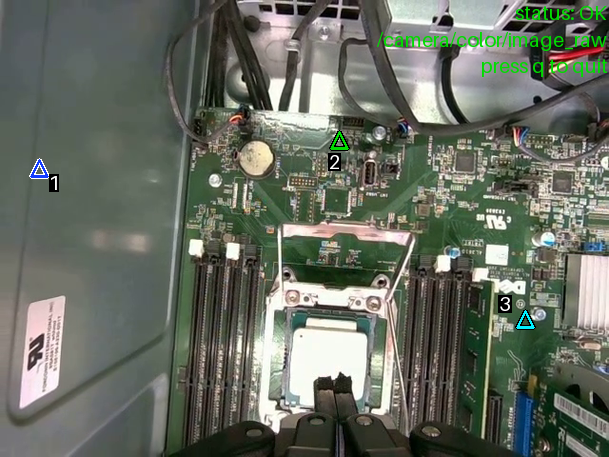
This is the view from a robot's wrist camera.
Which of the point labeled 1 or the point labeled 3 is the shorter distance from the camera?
The point labeled 1
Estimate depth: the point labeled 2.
About 0.223 m
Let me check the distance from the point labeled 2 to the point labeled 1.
About 0.156 m
